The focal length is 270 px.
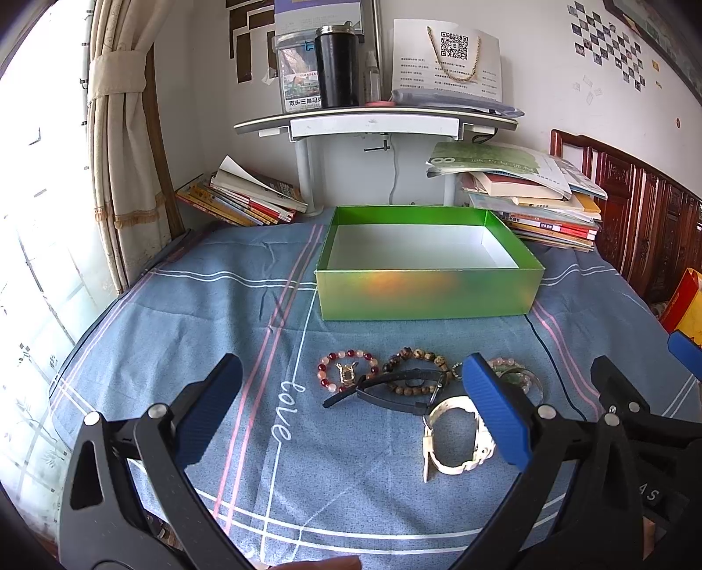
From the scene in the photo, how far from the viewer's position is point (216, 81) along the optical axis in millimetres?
510

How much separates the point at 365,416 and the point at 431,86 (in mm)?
560

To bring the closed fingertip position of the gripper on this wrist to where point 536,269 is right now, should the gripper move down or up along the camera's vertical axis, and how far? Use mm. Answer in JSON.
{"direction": "up", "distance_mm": 45}

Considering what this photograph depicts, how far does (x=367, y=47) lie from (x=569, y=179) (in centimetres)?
45.2

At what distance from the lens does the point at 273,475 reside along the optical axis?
0.170m

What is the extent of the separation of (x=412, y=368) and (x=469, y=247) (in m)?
0.280

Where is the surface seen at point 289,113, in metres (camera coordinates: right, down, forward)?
(-0.093, -0.250, 0.346)

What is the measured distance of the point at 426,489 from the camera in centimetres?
15.5

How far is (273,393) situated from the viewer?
0.791ft

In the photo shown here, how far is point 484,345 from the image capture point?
0.274 m

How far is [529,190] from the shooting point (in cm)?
38.2

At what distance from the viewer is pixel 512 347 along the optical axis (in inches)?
10.48

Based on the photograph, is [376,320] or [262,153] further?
[262,153]

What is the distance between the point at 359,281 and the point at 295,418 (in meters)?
0.154

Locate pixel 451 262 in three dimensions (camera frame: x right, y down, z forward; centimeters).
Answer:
(16.3, -2.5, 41.5)

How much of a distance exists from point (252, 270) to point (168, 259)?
239 millimetres

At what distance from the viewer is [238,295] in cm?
37.4

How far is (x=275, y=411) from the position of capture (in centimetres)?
22.3

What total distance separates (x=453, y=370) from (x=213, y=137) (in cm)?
76.8

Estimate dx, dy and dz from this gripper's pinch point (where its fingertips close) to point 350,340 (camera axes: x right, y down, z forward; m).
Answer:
(0.000, 0.035, 0.169)

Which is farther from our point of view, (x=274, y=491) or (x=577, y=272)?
(x=577, y=272)

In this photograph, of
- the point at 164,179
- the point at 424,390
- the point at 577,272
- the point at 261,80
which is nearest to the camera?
the point at 424,390

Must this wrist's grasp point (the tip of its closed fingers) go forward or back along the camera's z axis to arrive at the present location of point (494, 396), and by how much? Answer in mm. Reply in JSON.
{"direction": "back", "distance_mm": 53}

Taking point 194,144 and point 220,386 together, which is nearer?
point 220,386

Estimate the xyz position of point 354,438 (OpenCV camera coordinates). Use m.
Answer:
(0.003, 0.136, 0.202)

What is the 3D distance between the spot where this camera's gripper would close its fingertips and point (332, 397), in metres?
0.123

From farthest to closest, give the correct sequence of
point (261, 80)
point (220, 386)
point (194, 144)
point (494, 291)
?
point (194, 144)
point (261, 80)
point (494, 291)
point (220, 386)
